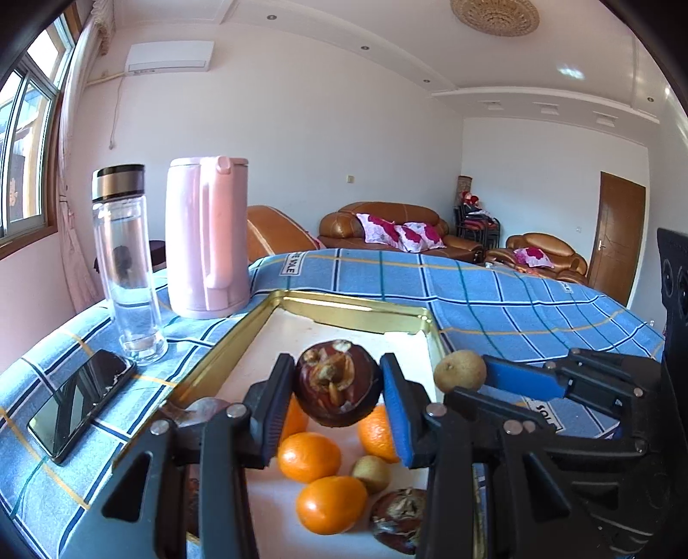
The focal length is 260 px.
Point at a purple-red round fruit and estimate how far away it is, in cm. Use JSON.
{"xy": [338, 383], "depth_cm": 10.2}
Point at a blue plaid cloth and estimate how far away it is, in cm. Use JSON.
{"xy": [502, 313], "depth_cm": 40.3}
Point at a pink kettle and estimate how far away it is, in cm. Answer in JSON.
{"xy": [206, 189], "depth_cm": 26.1}
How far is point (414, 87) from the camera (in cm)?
286.2
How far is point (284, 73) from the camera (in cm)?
193.2
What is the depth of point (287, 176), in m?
2.438
